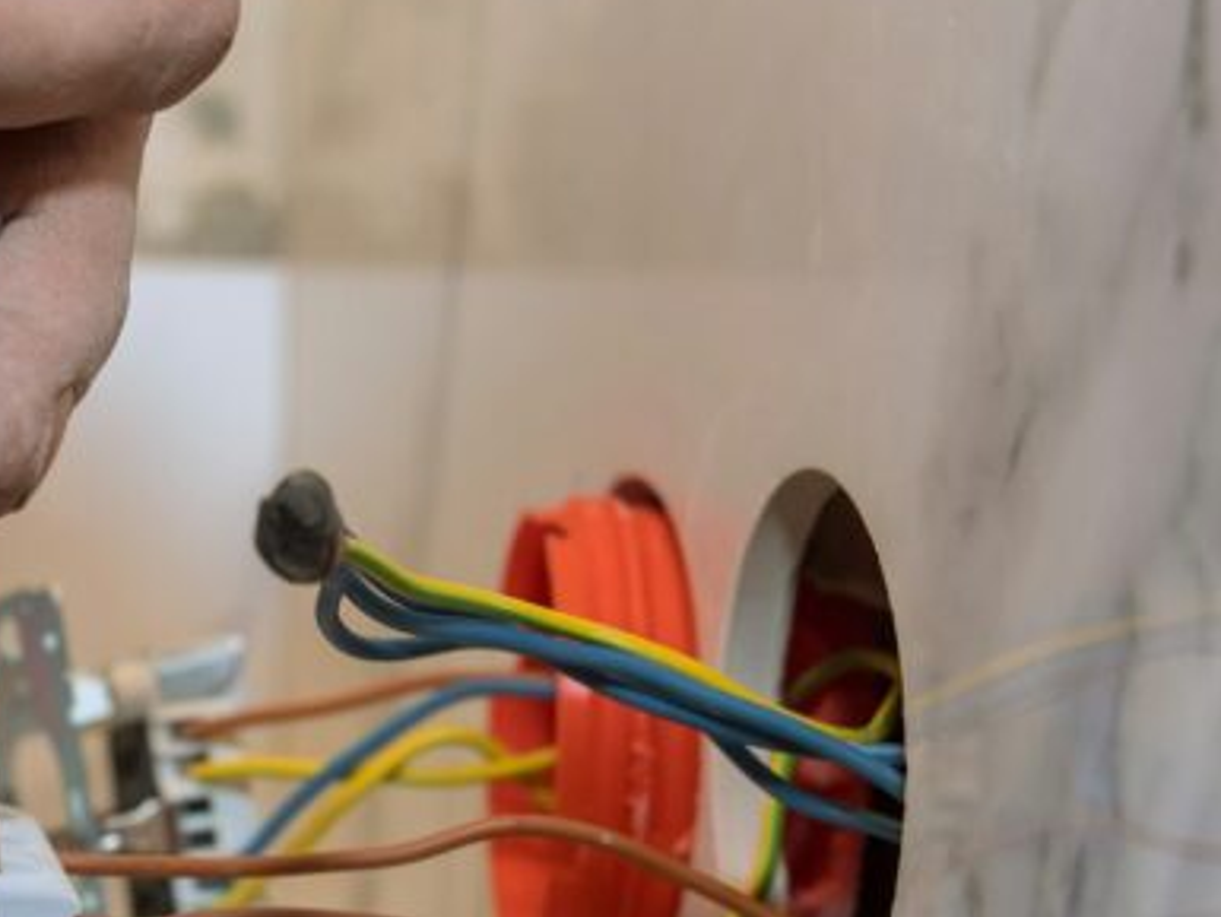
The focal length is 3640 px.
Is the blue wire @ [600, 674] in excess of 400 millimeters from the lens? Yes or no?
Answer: yes
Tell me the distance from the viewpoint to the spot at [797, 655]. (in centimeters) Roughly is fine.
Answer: 51 centimeters
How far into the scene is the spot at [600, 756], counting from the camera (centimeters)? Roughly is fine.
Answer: 51 centimeters
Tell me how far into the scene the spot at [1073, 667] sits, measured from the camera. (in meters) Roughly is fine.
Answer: 0.41 meters
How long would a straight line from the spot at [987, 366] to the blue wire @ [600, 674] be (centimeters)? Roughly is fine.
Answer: 7 centimeters
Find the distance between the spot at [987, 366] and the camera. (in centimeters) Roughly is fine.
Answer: 43 centimeters
